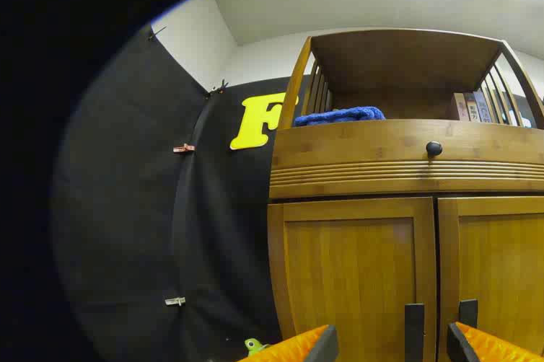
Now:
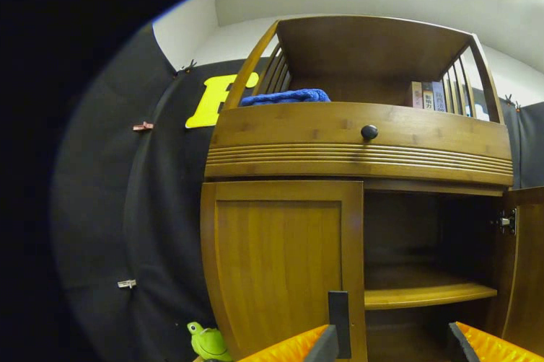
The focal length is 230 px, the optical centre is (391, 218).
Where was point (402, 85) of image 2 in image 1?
[444, 97]
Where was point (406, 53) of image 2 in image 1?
[443, 64]
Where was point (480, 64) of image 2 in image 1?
[517, 70]
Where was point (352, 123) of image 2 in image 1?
[415, 140]
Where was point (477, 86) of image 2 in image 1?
[518, 93]
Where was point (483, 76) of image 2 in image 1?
[522, 82]
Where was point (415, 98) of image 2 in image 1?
[460, 109]
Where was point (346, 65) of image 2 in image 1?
[386, 81]
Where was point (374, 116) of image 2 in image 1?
[434, 132]
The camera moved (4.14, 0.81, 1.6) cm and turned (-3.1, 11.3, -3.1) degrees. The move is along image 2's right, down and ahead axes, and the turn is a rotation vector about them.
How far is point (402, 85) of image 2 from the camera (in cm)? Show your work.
Same point in image 1: (444, 97)
Lens distortion: too large to triangulate
Depth by eye: about 78.3 cm
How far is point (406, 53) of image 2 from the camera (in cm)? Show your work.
Same point in image 1: (443, 64)
Lens distortion: too large to triangulate
Depth by eye: about 58.9 cm
